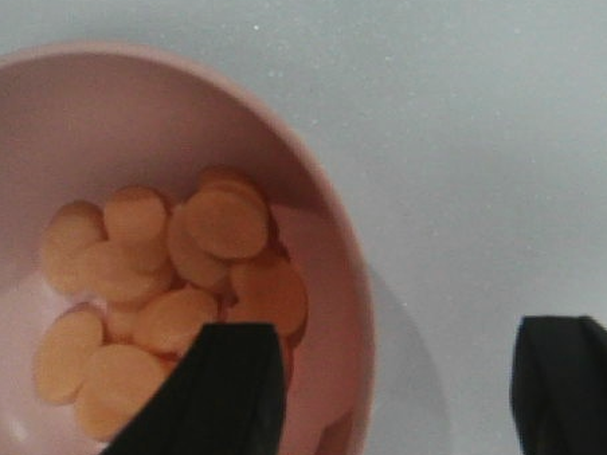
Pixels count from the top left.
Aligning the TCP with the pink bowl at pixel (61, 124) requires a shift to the left.
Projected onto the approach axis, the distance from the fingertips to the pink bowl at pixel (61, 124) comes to 0.069 metres.
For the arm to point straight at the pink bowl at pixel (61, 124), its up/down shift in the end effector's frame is 0.026 metres up.
